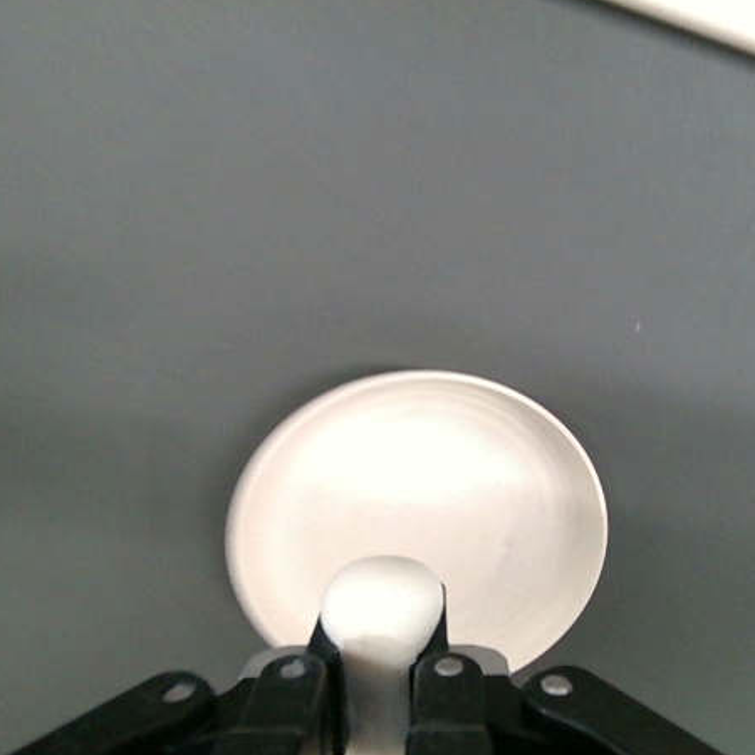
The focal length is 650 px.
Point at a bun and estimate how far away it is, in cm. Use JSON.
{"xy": [380, 641], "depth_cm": 12.6}
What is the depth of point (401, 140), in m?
0.306
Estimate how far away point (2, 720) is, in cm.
39.7
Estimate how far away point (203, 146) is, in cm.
30.0
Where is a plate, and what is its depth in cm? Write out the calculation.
Position in the image: (415, 497)
Edge pixels: (232, 496), (606, 534)
Size in the image = √((606 - 232)² + (534 - 496)²) = 376 px
Real size ≈ 19.8 cm
Distance from the camera = focal length × real size / size in the image = 650 × 19.8 / 376 = 34.2 cm
